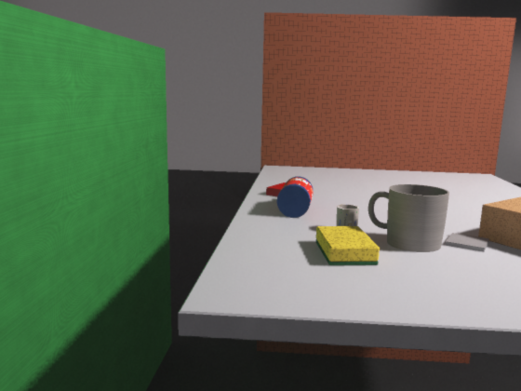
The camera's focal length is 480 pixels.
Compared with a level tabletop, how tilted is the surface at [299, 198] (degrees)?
90 deg.
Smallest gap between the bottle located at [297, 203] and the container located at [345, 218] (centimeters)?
7.4 centimeters.
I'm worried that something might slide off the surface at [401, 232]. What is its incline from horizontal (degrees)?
87 deg.
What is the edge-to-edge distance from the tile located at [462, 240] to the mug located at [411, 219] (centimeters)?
0.7 centimeters.
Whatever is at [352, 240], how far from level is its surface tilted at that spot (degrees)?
0 deg.
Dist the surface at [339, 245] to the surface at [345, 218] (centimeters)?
15.2 centimeters.
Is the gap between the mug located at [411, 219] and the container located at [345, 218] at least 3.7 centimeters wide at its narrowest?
Nope.
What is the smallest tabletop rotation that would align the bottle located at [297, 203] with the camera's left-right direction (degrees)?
80 deg.
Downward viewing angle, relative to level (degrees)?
12 deg.
